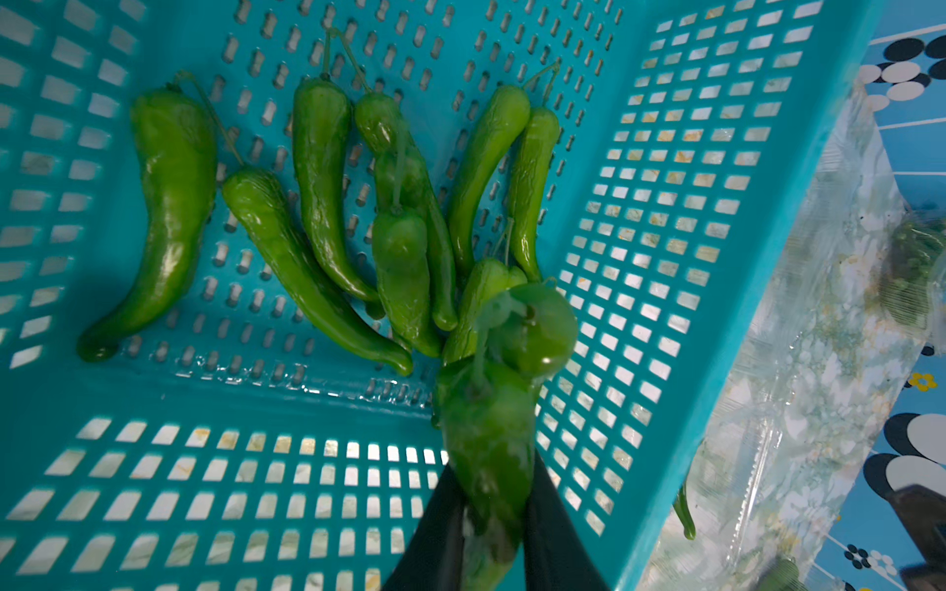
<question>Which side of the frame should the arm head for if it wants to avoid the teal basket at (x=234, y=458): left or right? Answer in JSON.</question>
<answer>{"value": "right"}</answer>
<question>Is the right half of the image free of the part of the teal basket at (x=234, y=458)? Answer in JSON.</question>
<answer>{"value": "yes"}</answer>
